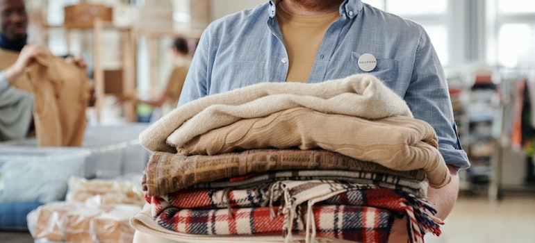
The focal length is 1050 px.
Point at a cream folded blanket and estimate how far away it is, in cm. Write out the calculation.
Position in the image: (273, 101)
Opposite edges: (140, 135), (392, 91)
Span in pixels = sqrt((392 - 140)^2 + (135 - 91)^2) = 256 px
True span ≈ 39.6 cm
Distance = focal length * true span / span in pixels = 1050 * 39.6 / 256 = 162.4 cm
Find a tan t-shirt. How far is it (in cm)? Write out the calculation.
Position in the image: (302, 40)
Opposite edges: (295, 81), (306, 16)
Span in pixels = sqrt((306 - 295)^2 + (81 - 16)^2) = 66 px
True span ≈ 12.7 cm
Distance = focal length * true span / span in pixels = 1050 * 12.7 / 66 = 202.0 cm
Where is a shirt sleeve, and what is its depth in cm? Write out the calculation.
Position in the image: (435, 101)
Opposite edges: (422, 30), (457, 168)
Span in pixels = sqrt((457 - 422)^2 + (168 - 30)^2) = 142 px
True span ≈ 26.4 cm
Distance = focal length * true span / span in pixels = 1050 * 26.4 / 142 = 195.2 cm
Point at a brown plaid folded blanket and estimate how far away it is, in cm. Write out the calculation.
Position in the image: (245, 164)
Opposite edges: (145, 170), (422, 170)
Span in pixels = 422 - 145 = 277 px
True span ≈ 42.4 cm
Distance = focal length * true span / span in pixels = 1050 * 42.4 / 277 = 160.7 cm
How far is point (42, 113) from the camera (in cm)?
346.1
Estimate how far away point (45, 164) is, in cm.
295.5
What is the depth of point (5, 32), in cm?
384.9
